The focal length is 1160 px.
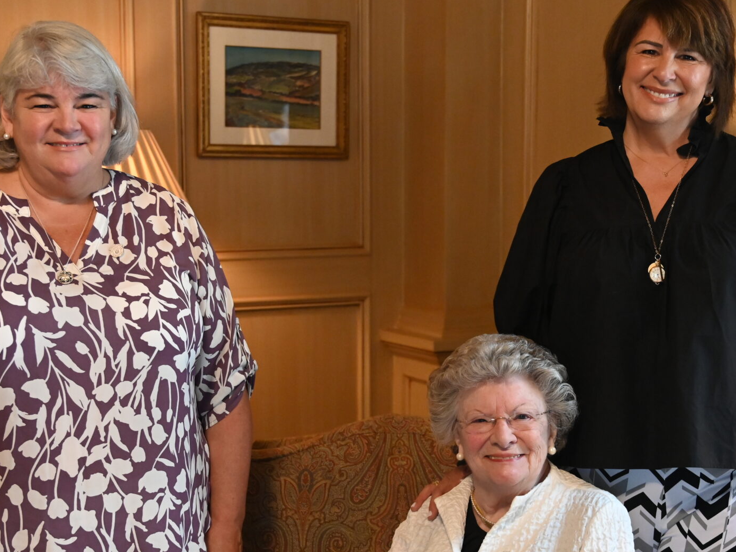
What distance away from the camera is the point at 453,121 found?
4.13 meters

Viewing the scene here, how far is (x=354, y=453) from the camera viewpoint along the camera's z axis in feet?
7.26

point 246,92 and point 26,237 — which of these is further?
point 246,92

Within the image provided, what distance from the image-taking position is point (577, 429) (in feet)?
6.10

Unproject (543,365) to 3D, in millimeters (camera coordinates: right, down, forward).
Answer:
(269, 138, 1768)

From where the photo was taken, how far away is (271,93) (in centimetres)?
420

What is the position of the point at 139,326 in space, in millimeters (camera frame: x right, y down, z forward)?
(-341, 76, 1730)

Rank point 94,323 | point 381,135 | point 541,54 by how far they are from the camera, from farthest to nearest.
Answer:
point 381,135
point 541,54
point 94,323

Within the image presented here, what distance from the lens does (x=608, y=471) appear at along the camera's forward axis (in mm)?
1840

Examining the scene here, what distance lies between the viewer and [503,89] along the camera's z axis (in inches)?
154

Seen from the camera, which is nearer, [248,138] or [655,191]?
[655,191]

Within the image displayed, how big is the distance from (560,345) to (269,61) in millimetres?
2549

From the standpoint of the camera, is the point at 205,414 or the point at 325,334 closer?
the point at 205,414

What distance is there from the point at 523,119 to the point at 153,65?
4.19 feet

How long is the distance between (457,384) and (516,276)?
0.92 ft

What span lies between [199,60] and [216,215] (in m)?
0.54

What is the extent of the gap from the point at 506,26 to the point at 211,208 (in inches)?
47.4

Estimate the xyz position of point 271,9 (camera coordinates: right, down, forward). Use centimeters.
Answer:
(-35, -95, 421)

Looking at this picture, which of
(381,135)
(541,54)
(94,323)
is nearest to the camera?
(94,323)

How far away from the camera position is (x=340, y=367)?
4.40 m

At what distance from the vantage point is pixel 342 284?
4398mm

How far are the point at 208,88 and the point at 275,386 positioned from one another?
1.10 m

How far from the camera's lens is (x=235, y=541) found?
75.5 inches
